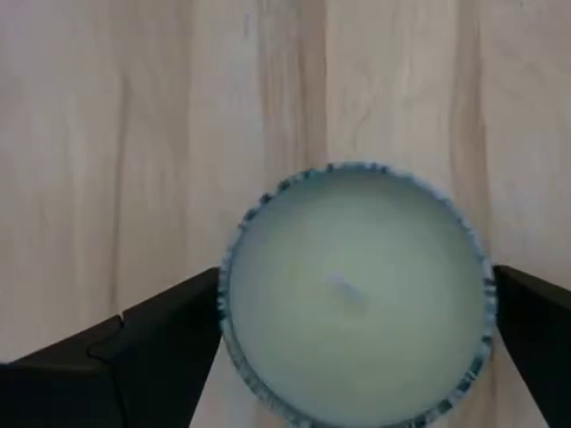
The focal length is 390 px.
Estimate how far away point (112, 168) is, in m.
0.131
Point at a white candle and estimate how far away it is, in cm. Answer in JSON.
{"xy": [359, 293], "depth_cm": 9.5}
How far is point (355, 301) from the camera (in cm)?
9.5
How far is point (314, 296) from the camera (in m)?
0.095
